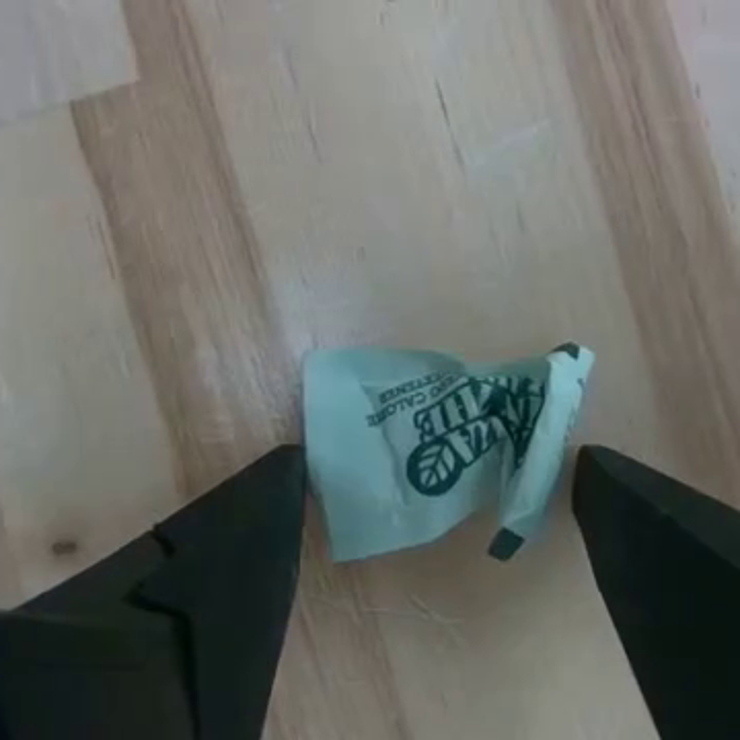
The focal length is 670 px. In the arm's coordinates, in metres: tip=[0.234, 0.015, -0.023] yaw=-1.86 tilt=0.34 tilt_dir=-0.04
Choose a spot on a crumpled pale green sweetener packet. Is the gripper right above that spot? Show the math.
Crumpled pale green sweetener packet: pixel (445, 463)
Spot straight below the gripper: (459, 481)
Error right in the image ≈ -0.002 m
Error up in the image ≈ 0.004 m
Image right, in the arm's axes = (cos(yaw), sin(yaw)) = (cos(-1.86), sin(-1.86)) = (-0.285, -0.958)
Image up, in the arm's axes = (-sin(yaw), cos(yaw)) = (0.958, -0.285)
Move = error right × image right + error up × image up = -0.002 × (-0.285, -0.958) + 0.004 × (0.958, -0.285) = (0.004, 0.001) m
Goal = tip + move = (0.234, 0.015) + (0.004, 0.001) = (0.238, 0.016) m
Distance to move = √(0.004² + 0.001²) = 0.004 m
Lined up (within 0.02 m)? 0.004 < 0.02, so yes
